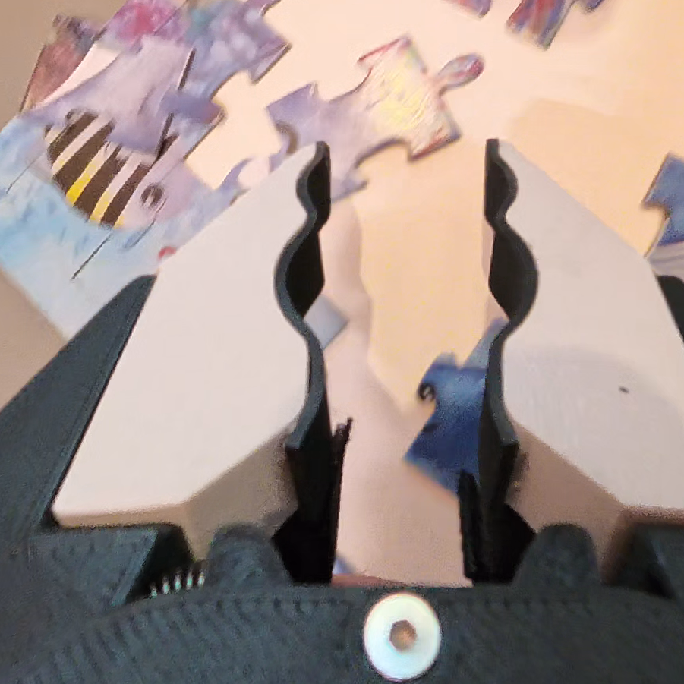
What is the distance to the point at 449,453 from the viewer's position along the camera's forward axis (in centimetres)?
17.3

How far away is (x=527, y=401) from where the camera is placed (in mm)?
74

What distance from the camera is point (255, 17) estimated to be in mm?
171

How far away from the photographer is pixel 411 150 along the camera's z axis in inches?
6.53

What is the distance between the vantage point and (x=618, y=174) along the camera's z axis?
0.155m

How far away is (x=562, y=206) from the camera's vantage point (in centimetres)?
10.2

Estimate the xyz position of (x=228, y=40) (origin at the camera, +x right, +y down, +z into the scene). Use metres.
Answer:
(-0.033, -0.092, 0.173)

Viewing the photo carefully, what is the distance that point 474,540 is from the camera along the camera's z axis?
0.570ft

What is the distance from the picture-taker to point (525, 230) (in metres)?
0.098

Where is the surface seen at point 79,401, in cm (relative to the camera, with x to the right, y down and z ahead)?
(-3.1, 0.5, 8.1)

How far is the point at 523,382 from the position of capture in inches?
3.01
